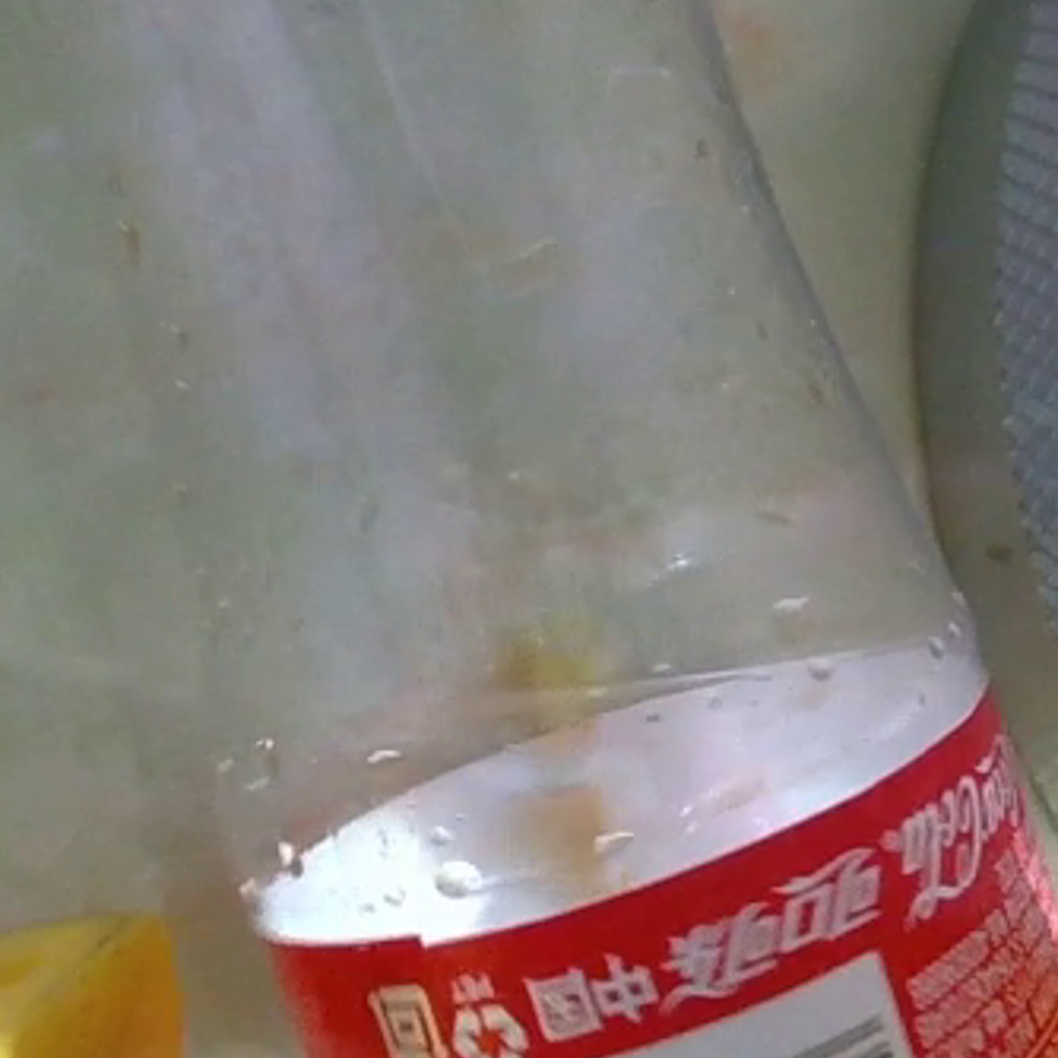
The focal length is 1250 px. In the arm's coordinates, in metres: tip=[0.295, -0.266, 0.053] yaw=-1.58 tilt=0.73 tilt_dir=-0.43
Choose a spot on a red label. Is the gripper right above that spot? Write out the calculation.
Red label: at (685, 1015)
Where the gripper would land: (635, 898)
Gap right in the image: about -0.004 m
Gap up in the image: about -0.003 m
Image right, in the arm's axes = (cos(yaw), sin(yaw)) = (cos(-1.58), sin(-1.58)) = (-0.009, -1.000)
Image up, in the arm's axes = (-sin(yaw), cos(yaw)) = (1.000, -0.009)
Move = gap right * image right + gap up * image up = -0.004 * (-0.009, -1.000) + (-0.003) * (1.000, -0.009) = (-0.003, 0.004) m
New position = tip + move = (0.295, -0.266) + (-0.003, 0.004) = (0.292, -0.262) m
Length of the move = sqrt((-0.003)^2 + 0.004^2) = 0.005 m
Lined up (within 0.02 m)? 0.005 < 0.02, so yes
